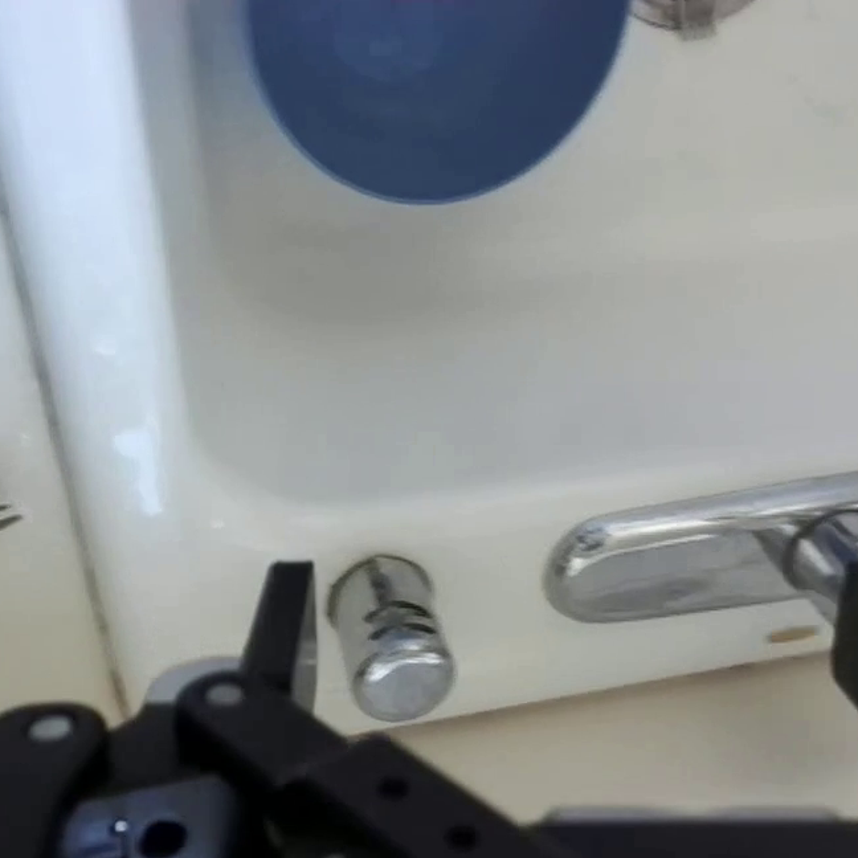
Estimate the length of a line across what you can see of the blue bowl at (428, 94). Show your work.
True size ≈ 14.8 cm
Opposite edges: (268, 101), (591, 101)
Apparent size = 591 - 268 = 323 px
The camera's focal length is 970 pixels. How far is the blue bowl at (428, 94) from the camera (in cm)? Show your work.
Distance = focal length * true size / apparent size = 970 * 14.8 / 323 = 44.4 cm
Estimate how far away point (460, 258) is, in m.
0.53
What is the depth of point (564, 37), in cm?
45.2
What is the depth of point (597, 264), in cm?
54.5
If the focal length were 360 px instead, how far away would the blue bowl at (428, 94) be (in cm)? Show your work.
Distance = focal length * true size / apparent size = 360 * 14.8 / 323 = 16.5 cm
